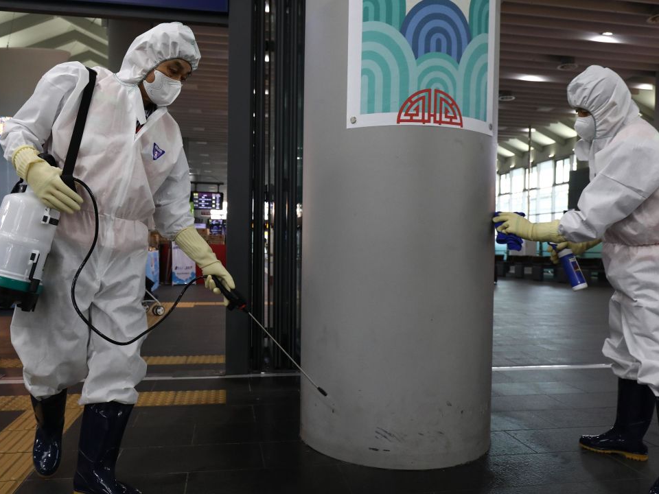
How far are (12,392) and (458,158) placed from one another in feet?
10.2

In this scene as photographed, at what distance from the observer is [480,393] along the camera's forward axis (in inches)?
101

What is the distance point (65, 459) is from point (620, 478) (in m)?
2.41

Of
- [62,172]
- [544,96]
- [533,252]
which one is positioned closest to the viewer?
[62,172]

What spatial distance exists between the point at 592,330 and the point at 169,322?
5.08 meters

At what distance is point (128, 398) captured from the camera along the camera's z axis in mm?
2069

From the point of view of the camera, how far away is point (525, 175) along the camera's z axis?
25.9m

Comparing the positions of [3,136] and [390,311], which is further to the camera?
[390,311]

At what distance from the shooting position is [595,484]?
2.31 meters

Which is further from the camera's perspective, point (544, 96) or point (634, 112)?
point (544, 96)

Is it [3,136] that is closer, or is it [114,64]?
[3,136]

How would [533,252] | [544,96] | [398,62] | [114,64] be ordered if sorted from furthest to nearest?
[533,252]
[544,96]
[114,64]
[398,62]

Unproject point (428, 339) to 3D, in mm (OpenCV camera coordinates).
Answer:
(424, 395, 2412)

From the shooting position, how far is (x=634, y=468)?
2486mm

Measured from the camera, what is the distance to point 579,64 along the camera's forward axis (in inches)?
436

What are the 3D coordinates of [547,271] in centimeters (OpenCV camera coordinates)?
(670, 75, 1733)

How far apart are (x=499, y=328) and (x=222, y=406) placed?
14.2ft

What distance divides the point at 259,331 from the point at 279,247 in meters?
0.65

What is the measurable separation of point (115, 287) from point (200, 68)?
33.7 ft

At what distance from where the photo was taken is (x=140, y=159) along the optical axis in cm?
214

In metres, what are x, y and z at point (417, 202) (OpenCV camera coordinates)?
(0.37, -0.19, 2.39)

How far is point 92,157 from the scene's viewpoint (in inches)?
80.9

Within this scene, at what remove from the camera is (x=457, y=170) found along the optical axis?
243 centimetres
